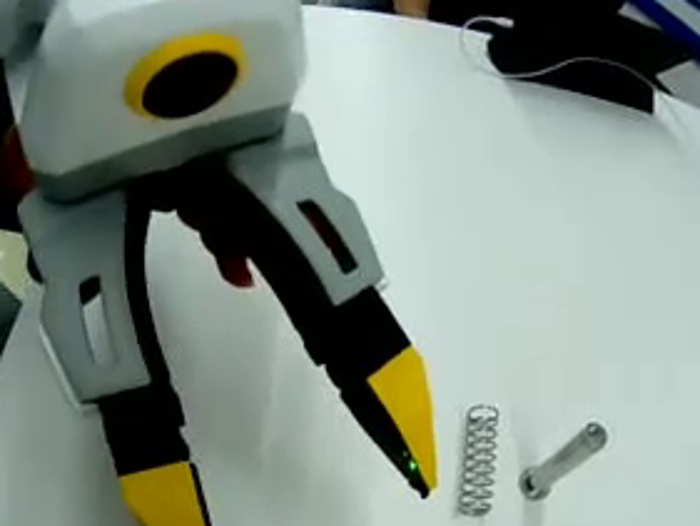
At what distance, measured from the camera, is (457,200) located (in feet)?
1.191

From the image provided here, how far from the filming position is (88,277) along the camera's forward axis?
130 millimetres

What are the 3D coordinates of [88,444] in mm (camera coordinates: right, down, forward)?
(-119, 79, 206)

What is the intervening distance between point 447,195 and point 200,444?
238 millimetres

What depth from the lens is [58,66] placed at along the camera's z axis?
8.7 cm

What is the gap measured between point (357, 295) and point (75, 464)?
15.2 centimetres

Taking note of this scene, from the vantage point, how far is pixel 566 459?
196 millimetres

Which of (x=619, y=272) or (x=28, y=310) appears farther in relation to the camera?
(x=619, y=272)

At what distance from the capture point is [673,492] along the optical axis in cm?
23.3

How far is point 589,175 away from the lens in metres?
0.427

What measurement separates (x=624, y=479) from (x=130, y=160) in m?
0.267

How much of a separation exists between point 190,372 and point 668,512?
26.6 centimetres

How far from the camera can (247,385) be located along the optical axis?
0.240 metres

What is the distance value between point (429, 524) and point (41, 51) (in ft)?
0.722

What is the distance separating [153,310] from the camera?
262 mm

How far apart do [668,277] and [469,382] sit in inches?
8.53

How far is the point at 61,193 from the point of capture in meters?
0.124

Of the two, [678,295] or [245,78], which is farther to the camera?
[678,295]

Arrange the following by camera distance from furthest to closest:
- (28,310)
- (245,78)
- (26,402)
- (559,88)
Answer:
(559,88) → (28,310) → (26,402) → (245,78)

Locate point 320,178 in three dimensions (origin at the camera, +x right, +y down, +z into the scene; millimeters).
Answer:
(-9, -27, 164)

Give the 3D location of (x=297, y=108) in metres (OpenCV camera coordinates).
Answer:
(-0.040, -0.129, 0.419)

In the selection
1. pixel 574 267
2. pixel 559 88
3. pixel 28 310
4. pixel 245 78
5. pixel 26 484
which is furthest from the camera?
pixel 559 88

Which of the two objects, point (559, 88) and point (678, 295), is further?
point (559, 88)
